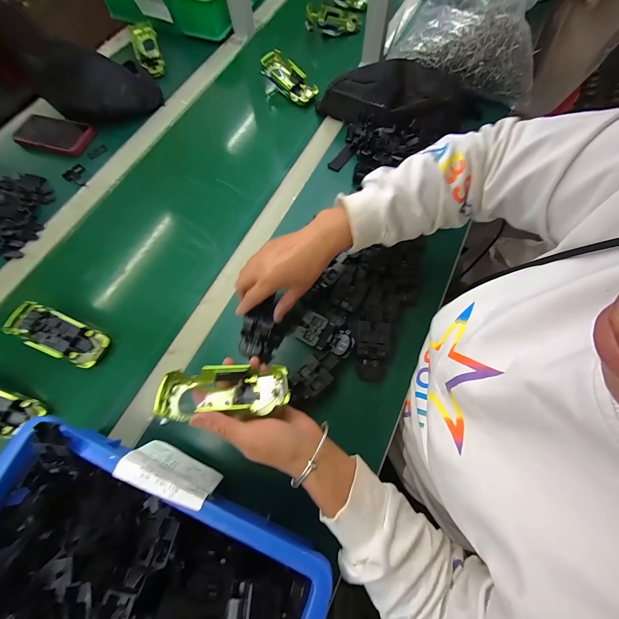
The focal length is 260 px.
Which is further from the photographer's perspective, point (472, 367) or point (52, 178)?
point (52, 178)

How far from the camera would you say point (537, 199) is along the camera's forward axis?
245mm

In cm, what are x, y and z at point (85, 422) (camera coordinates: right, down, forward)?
(-31.9, 16.1, 37.7)

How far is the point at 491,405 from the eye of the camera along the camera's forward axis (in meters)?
0.195

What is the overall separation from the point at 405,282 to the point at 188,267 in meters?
0.364

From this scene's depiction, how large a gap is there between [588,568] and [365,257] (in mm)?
352

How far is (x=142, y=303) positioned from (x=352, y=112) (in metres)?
0.523

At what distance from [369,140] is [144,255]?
0.456 m

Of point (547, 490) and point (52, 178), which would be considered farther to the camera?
point (52, 178)

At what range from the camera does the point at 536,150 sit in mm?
237

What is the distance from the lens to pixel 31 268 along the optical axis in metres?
0.463

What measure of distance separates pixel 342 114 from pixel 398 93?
0.106 meters

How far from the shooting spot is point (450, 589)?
0.783 feet

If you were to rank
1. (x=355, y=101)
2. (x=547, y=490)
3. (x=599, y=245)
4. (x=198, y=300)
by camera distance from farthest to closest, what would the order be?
(x=355, y=101)
(x=198, y=300)
(x=599, y=245)
(x=547, y=490)

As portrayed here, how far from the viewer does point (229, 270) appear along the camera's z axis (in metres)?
0.438

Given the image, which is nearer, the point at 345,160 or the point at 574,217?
the point at 574,217

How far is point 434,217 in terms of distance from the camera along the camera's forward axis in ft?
1.029

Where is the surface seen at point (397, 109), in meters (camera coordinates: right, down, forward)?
(0.160, -0.363, 0.479)

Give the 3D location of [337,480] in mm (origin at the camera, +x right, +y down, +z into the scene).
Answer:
(28, 167, 257)

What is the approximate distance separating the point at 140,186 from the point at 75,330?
0.926ft

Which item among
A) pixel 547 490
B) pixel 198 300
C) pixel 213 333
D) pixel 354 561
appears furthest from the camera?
pixel 198 300

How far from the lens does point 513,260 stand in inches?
31.82

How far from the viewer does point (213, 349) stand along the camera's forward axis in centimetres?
38.9
